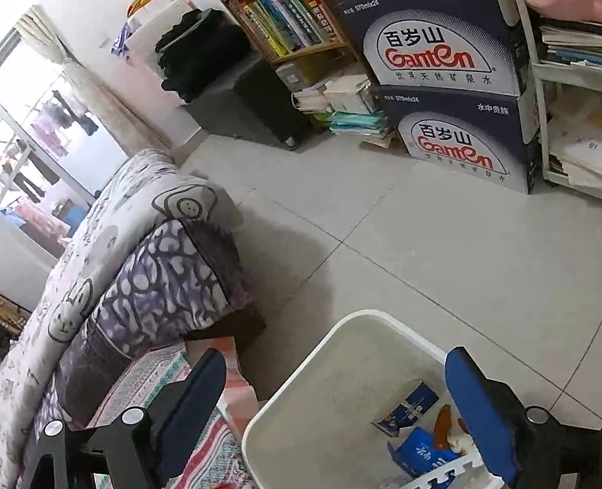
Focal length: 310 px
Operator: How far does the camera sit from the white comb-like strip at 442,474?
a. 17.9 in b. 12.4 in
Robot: b
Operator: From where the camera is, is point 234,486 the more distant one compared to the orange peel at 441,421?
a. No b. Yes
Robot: a
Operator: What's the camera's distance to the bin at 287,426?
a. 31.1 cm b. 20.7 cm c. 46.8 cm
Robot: a
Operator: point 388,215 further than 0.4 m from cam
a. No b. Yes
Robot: b
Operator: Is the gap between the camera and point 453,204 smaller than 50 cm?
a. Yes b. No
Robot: b
